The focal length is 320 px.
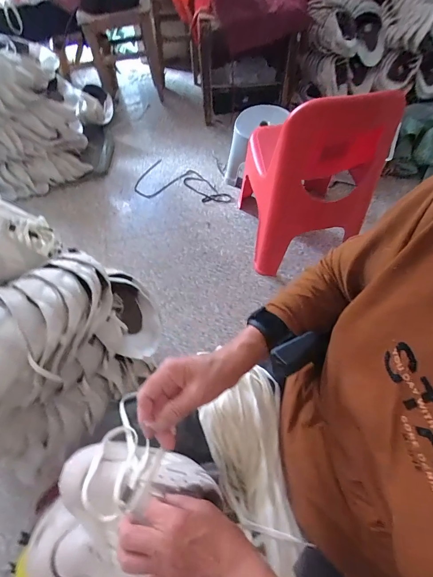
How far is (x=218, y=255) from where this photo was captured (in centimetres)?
117.4

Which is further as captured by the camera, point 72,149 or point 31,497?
point 72,149

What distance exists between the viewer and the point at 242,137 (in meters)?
1.207

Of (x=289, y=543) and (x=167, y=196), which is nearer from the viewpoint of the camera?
(x=289, y=543)

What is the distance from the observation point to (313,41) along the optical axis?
1372 mm

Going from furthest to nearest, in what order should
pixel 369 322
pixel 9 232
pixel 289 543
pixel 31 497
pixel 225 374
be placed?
pixel 31 497, pixel 9 232, pixel 289 543, pixel 225 374, pixel 369 322

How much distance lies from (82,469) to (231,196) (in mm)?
1142

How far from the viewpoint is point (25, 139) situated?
1.216 meters

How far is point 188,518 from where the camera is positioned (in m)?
0.336

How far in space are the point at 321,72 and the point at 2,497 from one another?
1.921 m

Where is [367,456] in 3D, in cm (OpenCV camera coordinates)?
(15.9, 17.7, 33.4)

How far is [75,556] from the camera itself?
39.8cm

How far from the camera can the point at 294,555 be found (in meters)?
0.405

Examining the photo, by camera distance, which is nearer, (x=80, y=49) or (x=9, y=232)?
(x=9, y=232)

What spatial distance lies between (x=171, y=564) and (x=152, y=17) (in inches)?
78.43

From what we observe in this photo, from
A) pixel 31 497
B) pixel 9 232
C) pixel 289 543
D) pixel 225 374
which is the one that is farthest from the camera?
pixel 31 497

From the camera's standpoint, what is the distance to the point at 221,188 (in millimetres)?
1351

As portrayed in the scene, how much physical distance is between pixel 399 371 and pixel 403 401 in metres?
0.029

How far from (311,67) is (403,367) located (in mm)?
1652

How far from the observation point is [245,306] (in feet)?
3.516

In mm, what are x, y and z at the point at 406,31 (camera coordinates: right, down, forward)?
(757, -1029, 1265)

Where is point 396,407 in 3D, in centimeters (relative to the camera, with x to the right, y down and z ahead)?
(16.8, 11.1, 29.5)

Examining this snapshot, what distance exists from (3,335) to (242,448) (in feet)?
1.298
